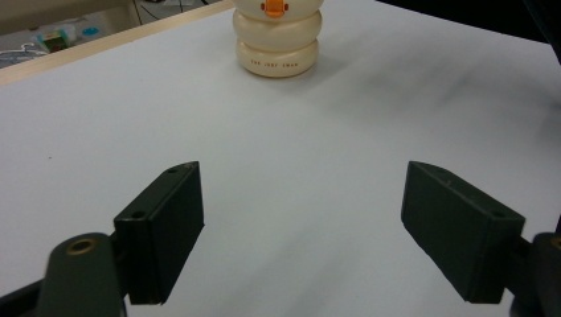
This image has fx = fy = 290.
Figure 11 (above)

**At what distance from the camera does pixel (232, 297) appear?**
17.4 cm.

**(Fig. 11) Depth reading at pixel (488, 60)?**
38.5 cm.

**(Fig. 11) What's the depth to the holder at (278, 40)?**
30.1 cm.

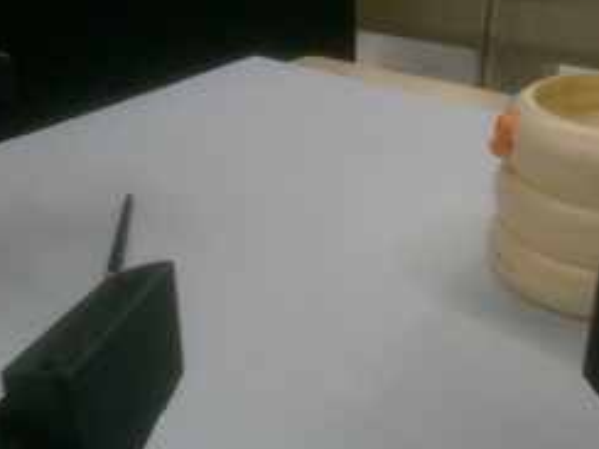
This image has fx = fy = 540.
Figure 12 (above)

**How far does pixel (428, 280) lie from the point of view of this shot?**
30.2 cm.

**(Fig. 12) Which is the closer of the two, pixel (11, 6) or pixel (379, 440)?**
Pixel (379, 440).

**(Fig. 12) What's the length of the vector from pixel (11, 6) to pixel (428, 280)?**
110.6 cm.

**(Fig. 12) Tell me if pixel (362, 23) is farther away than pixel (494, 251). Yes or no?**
Yes.

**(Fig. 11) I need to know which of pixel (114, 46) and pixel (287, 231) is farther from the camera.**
Pixel (114, 46).

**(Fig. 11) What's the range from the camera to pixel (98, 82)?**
33.3 cm.

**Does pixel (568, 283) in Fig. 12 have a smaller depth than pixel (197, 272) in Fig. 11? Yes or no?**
No.

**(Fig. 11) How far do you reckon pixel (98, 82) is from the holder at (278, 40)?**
21.6 cm.

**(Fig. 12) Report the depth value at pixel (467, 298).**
28.7 cm.

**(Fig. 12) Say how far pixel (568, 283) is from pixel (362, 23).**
186.2 cm.

